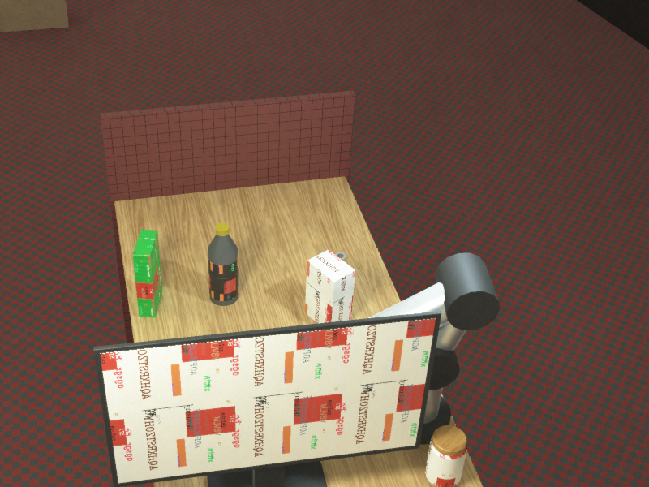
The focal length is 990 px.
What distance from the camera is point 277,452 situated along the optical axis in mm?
1752

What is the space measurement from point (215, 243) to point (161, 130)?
42.1 cm

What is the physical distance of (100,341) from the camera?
3.240m

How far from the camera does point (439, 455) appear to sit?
1.827 meters

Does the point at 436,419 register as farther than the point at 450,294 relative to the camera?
Yes

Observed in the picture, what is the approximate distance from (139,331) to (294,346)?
26.87 inches

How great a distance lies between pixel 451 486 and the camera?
6.159ft

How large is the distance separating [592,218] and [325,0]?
208.5cm

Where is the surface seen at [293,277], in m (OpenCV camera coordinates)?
(-0.073, 0.079, 2.330)

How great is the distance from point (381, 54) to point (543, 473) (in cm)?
250.3

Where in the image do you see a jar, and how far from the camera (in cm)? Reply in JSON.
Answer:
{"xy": [446, 456], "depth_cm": 182.3}

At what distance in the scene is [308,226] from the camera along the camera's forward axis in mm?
2479

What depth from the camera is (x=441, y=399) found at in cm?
201.0

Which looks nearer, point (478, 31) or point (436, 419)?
point (436, 419)

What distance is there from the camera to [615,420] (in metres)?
3.079

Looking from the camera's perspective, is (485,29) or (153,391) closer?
(153,391)

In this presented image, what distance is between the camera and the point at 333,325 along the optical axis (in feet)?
5.174

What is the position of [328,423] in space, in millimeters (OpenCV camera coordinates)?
(6, 313, 1727)
